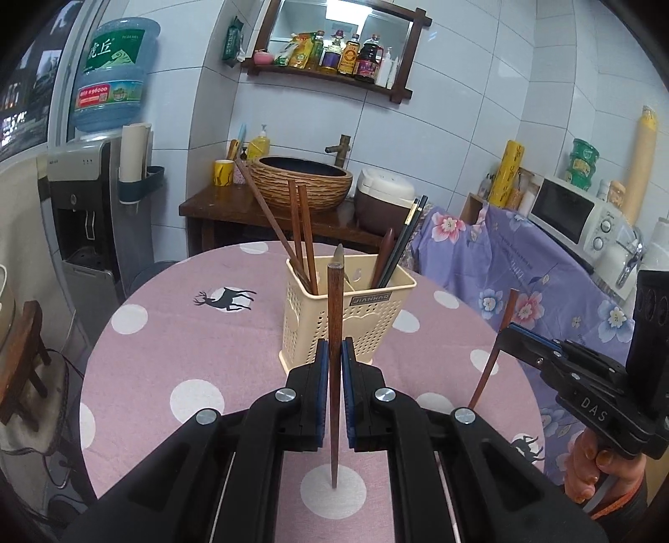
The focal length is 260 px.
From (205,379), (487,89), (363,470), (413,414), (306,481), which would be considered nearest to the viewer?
(413,414)

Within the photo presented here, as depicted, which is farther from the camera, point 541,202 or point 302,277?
point 541,202

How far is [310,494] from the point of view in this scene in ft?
0.644

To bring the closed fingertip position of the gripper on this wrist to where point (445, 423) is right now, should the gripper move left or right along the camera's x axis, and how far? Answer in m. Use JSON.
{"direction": "right", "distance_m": 0.035}

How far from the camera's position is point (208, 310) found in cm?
38.3

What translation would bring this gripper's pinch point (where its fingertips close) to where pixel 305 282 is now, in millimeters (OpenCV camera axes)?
(-31, -33, 138)

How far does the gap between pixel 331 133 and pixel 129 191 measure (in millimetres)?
875

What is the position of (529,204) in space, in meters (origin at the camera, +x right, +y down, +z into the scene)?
(0.896, -0.353, 0.901)

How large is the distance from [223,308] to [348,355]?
0.349 m

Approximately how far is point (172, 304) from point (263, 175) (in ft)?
1.802

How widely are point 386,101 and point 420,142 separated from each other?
26.2cm

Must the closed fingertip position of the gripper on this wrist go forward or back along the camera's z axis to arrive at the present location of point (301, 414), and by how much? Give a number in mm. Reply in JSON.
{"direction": "back", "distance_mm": 57}

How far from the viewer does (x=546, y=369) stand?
119 mm

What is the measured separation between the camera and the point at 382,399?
7.4 cm

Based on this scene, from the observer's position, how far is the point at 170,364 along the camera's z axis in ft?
0.921

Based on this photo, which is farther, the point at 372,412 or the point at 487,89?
the point at 487,89

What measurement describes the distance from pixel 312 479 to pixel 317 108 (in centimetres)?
124.3

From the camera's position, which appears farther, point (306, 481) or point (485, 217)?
point (485, 217)

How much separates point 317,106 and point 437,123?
0.585 meters

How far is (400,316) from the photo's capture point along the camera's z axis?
19.29 inches

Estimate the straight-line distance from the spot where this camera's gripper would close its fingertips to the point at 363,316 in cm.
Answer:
15.4

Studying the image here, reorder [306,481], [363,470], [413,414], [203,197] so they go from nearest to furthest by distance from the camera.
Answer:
[413,414]
[306,481]
[363,470]
[203,197]

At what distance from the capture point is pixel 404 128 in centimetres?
103.5

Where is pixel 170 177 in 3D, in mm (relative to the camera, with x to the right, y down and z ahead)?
(-578, -361, 712)

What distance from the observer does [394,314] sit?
31.2 cm

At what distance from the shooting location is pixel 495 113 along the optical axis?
96.0 centimetres

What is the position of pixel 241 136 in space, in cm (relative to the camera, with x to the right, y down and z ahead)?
(-42.6, -65.7, 98.0)
